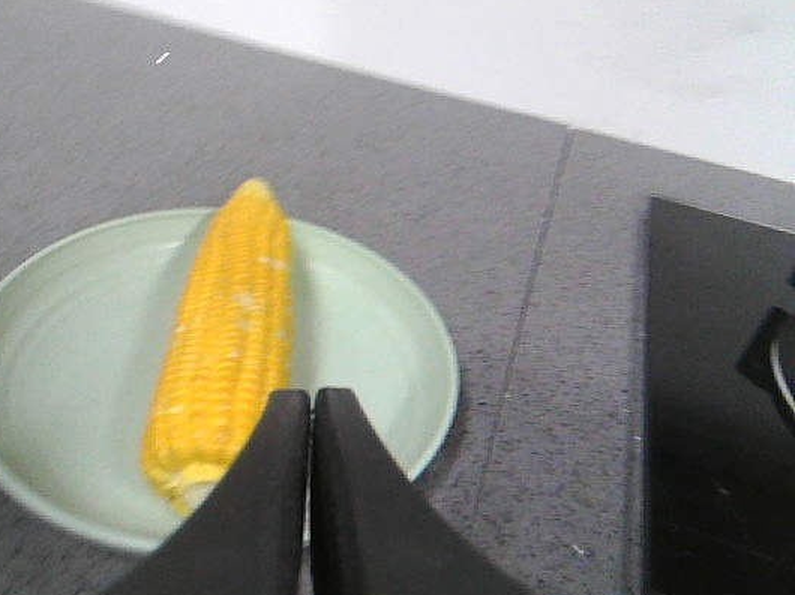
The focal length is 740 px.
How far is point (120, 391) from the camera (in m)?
0.302
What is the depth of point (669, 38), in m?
0.552
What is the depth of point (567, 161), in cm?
55.2
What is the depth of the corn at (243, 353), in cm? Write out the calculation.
Real span ≈ 4.5 cm
Opposite edges: (173, 333), (288, 366)
Apparent span = √((288 - 173)² + (366 - 333)²) = 120 px
Depth = focal length × real span / apparent span = 740 × 4.5 / 120 = 27.8 cm
